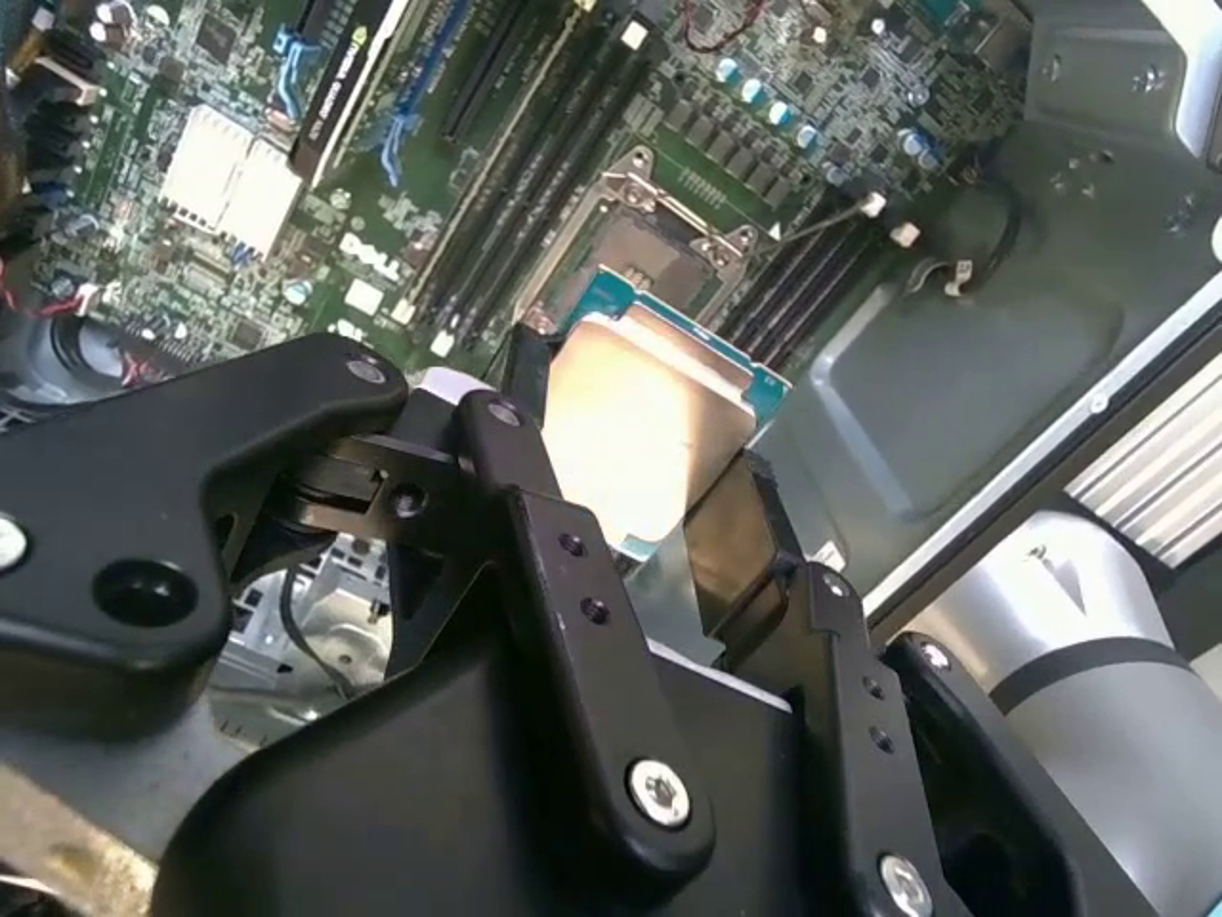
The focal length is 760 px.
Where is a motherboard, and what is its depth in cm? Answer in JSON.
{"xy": [409, 176], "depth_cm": 30.6}
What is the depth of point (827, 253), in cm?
32.8
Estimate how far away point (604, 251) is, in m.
0.32
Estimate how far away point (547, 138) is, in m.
0.30
